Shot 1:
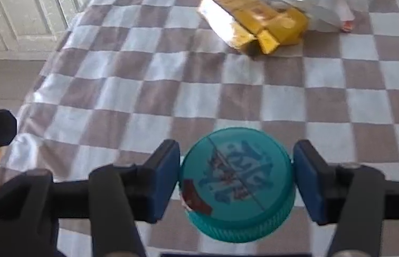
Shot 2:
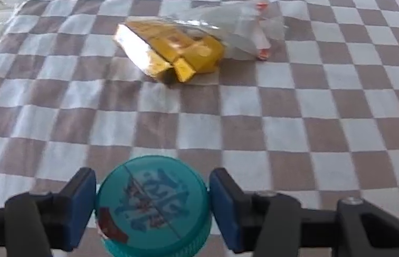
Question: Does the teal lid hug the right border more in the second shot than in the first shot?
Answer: No

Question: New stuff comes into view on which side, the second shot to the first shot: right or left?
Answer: Left

